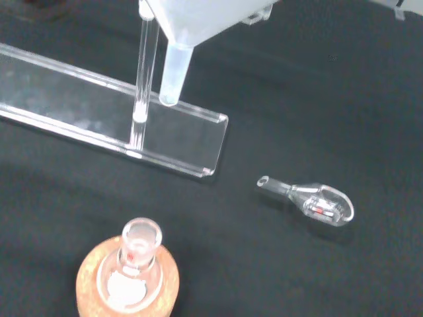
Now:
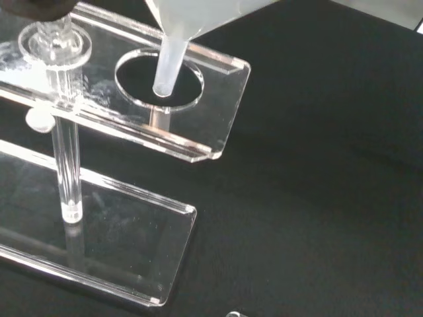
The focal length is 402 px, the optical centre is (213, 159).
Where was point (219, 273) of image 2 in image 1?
[248, 158]
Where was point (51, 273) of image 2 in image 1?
[130, 154]
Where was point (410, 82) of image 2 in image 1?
[383, 40]
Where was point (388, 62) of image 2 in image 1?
[364, 26]
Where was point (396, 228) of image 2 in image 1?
[377, 135]
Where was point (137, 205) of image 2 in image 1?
[183, 115]
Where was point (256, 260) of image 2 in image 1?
[274, 152]
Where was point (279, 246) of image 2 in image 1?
[291, 144]
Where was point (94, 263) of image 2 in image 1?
[159, 149]
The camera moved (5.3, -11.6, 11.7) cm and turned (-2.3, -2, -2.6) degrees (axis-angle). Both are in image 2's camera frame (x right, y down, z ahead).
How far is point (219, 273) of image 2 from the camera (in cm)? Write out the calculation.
In image 1: (248, 158)
Lens distortion: small
With the camera's turn undone = (248, 158) rotated by (2.3, 2, 2.6) degrees = (263, 144)
Disparity in y = 144 − 273 = -129 px
Pixels from centre = 144 − 159 = -15 px
Depth = (focal length × move down − pixels from centre × move ahead) / disparity = (402 × (-11.6) − (-15) × 11.7) / (-129) = (-4663.2 − (-175.5)) / (-129) = -4487.7 / (-129) = 34.8 cm
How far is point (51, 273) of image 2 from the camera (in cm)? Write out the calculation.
In image 1: (130, 154)
Lens distortion: small
With the camera's turn undone = (130, 154) rotated by (2.3, 2, 2.6) degrees = (145, 135)
Disparity in y = 135 − 273 = -138 px
Pixels from centre = 135 − 159 = -24 px
Depth = (focal length × move down − pixels from centre × move ahead) / disparity = (402 × (-11.6) − (-24) × 11.7) / (-138) = (-4663.2 − (-280.8)) / (-138) = -4382.4 / (-138) = 31.8 cm
